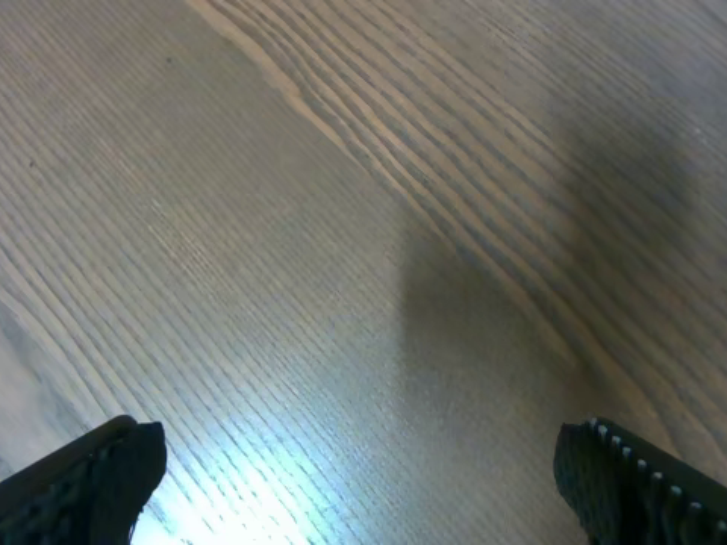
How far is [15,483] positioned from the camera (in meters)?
0.066

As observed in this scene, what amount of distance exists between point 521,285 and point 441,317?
1.68 inches

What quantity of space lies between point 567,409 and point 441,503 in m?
0.073

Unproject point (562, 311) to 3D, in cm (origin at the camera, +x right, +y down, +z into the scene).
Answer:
(9.7, 1.9, 23.9)

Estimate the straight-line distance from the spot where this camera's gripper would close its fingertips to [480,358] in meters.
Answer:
0.153

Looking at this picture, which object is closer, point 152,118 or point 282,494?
point 282,494

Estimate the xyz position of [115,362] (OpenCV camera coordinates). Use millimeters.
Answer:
(-126, 46, 249)

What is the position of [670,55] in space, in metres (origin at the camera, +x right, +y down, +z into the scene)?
(0.165, -0.117, 0.263)

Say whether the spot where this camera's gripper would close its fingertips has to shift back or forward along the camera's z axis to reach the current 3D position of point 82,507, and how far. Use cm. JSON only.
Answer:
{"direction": "back", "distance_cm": 1.9}

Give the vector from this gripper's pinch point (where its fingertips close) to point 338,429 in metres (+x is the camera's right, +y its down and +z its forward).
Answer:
(-0.011, 0.041, 0.140)

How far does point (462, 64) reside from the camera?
0.887 ft

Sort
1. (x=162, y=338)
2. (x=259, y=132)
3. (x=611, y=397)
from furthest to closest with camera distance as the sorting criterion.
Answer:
(x=259, y=132) > (x=162, y=338) > (x=611, y=397)

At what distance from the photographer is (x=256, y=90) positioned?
27.6 centimetres

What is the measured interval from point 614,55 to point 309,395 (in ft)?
0.795

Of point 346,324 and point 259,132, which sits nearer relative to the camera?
point 346,324

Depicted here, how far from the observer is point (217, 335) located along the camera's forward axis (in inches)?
9.77

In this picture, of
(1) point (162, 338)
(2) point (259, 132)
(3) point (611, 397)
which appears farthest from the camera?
(2) point (259, 132)

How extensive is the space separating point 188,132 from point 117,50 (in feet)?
0.238

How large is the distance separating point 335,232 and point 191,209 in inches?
3.12

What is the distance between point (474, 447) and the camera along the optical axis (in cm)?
22.9

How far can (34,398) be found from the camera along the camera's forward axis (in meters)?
0.248

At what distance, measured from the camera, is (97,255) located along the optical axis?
0.859ft

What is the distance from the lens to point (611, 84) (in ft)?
0.859

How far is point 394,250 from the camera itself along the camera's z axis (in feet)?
0.823

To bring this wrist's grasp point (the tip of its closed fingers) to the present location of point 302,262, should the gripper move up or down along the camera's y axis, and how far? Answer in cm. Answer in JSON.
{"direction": "up", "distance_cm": 3.9}

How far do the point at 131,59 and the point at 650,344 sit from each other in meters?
0.320

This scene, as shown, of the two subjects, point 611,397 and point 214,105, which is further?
point 214,105
